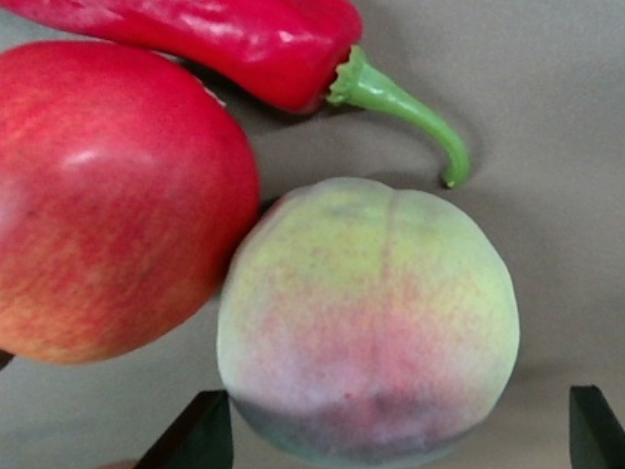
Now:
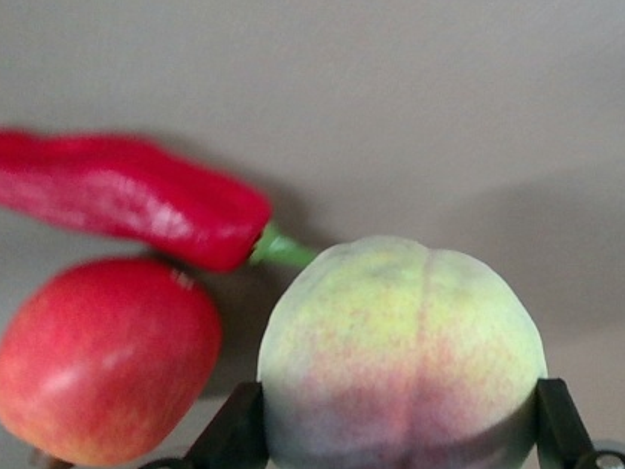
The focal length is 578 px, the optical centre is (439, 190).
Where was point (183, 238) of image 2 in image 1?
[224, 45]
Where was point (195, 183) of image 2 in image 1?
out of view
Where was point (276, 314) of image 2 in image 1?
moved
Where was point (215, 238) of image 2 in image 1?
[274, 50]
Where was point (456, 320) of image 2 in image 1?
moved
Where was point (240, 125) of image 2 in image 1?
out of view
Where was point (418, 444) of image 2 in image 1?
moved
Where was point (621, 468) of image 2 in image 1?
on the gripper
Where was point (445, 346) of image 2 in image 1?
moved
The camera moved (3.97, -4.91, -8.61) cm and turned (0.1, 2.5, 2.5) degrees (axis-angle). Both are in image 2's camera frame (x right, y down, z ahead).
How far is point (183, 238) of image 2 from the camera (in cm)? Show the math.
In image 1: (224, 45)
Lens distortion: small
With the camera's turn undone = (224, 45) rotated by (-0.1, -2.5, -2.5) degrees = (189, 54)
Disparity in y = 54 − 238 = -184 px
Pixels from centre = 54 − 190 = -136 px
Depth = (focal length × move down − pixels from centre × move ahead) ÷ disparity = (578 × (-4.91) − (-136) × (-8.61)) ÷ (-184) = (-2837.98 − 1170.96) ÷ (-184) = -4008.94 ÷ (-184) = 21.8 cm
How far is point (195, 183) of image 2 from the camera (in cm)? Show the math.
In image 1: out of view, so can't triangulate
Depth ≈ 22.2 cm
